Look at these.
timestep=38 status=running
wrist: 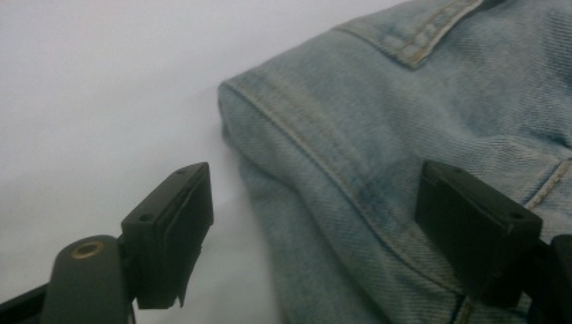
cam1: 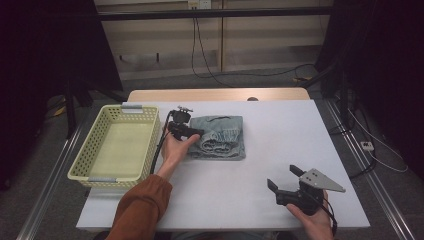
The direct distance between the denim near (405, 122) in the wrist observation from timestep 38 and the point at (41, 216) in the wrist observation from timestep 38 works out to 5.4 in.
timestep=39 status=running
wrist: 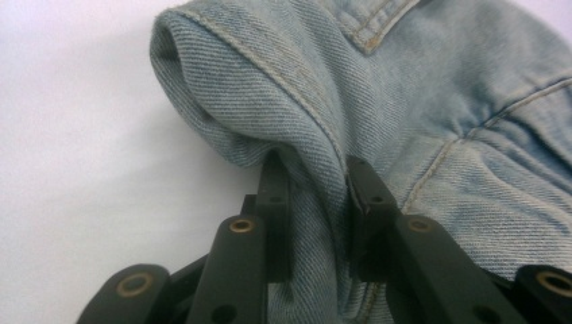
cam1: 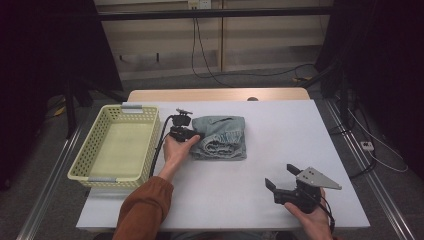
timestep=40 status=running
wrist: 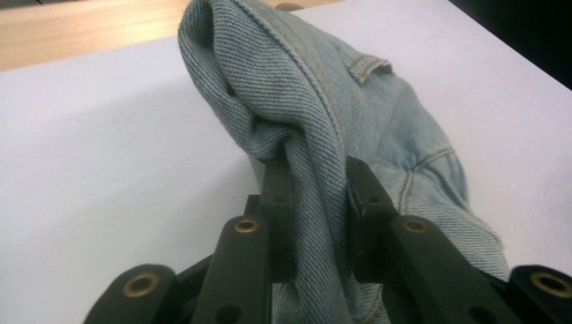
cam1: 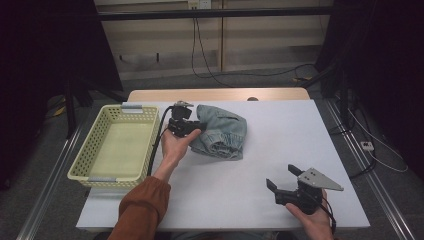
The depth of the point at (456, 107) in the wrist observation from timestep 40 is 11.9 in.
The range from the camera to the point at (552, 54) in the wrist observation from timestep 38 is 3.6 in.
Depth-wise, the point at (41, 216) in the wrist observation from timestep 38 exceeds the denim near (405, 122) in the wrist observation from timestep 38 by 1.2 in.
